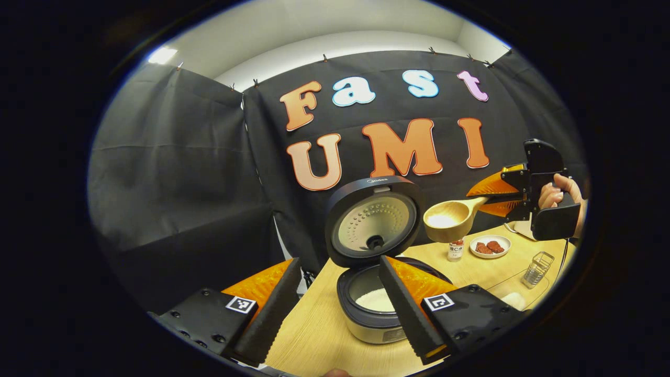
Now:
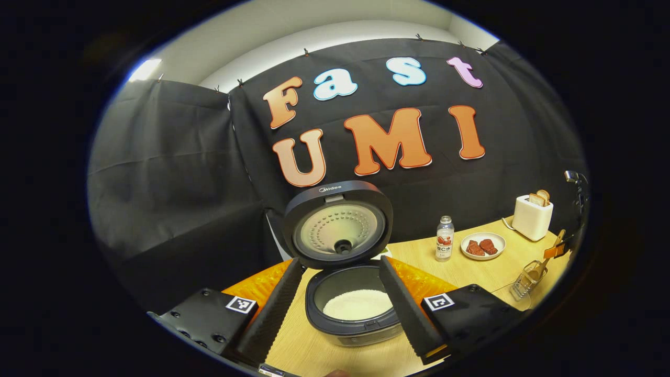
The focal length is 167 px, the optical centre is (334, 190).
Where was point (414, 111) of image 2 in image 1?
[427, 122]
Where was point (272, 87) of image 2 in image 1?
[290, 89]
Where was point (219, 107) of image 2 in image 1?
[232, 105]
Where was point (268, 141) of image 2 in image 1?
[282, 143]
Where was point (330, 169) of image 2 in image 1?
[345, 174]
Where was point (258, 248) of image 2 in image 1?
[264, 250]
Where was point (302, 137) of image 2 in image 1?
[319, 141]
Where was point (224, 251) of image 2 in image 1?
[230, 252]
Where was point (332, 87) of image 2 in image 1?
[350, 94]
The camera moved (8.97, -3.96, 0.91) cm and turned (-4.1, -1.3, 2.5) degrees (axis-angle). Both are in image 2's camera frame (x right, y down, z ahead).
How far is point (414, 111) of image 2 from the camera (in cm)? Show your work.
In image 1: (427, 122)
Lens distortion: too large to triangulate
Depth ≈ 59.7 cm
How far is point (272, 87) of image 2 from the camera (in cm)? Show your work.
In image 1: (290, 89)
Lens distortion: too large to triangulate
Depth ≈ 80.0 cm
